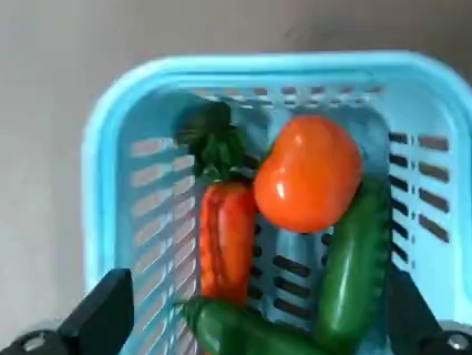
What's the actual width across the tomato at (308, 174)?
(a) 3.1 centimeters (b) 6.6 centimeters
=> b
